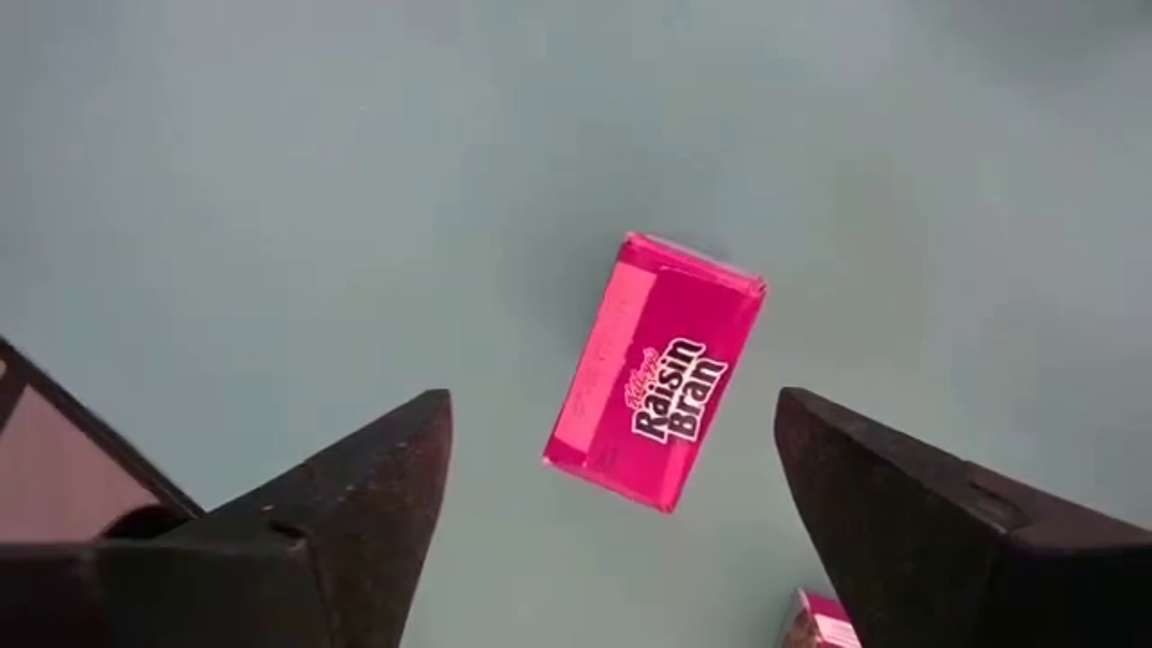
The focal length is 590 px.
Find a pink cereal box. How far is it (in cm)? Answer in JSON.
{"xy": [681, 303], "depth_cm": 15.8}
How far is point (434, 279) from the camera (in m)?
0.297
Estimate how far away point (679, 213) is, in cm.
27.1
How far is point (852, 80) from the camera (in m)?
0.250
